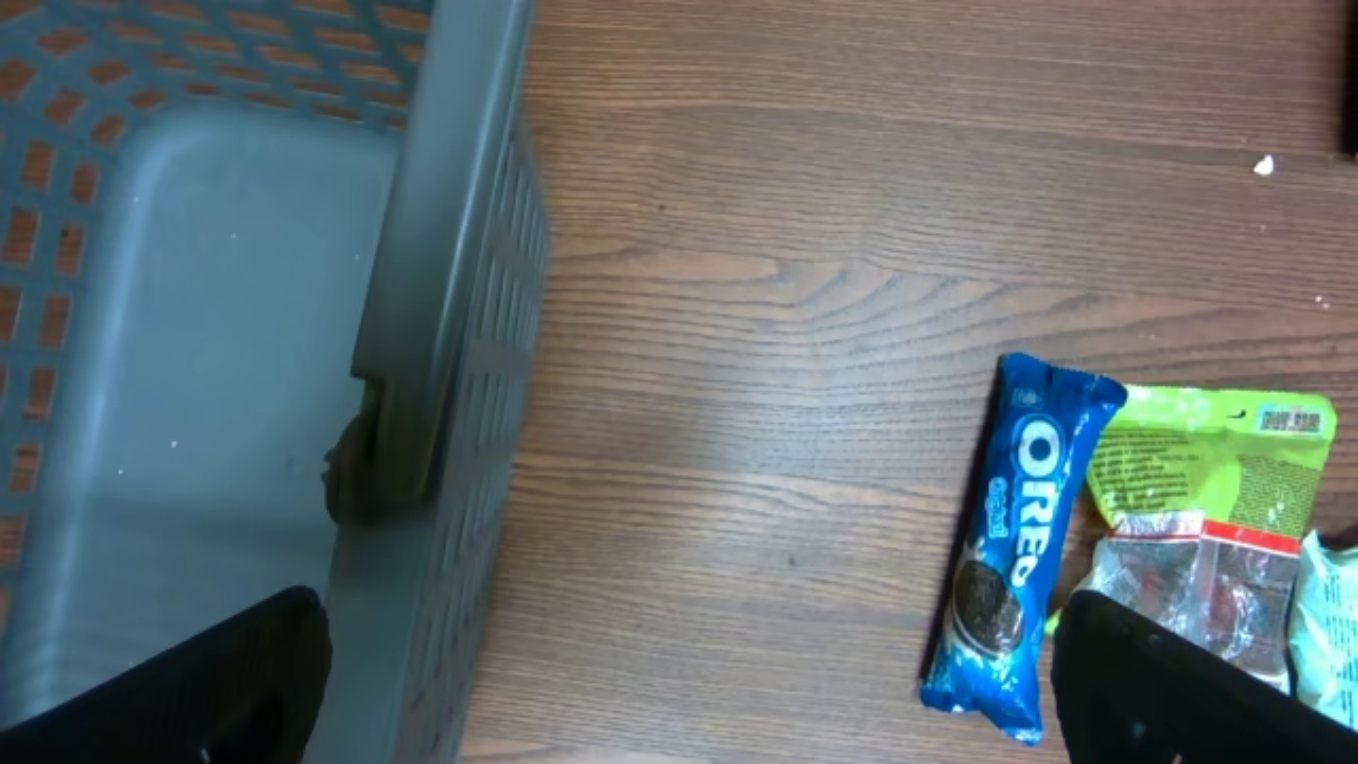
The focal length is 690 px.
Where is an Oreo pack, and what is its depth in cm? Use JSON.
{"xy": [1057, 402], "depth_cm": 36.4}
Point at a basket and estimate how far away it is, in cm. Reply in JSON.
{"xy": [276, 221], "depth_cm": 38.2}
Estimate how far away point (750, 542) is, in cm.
38.9
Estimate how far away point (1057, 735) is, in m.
0.085
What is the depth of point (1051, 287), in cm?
39.7
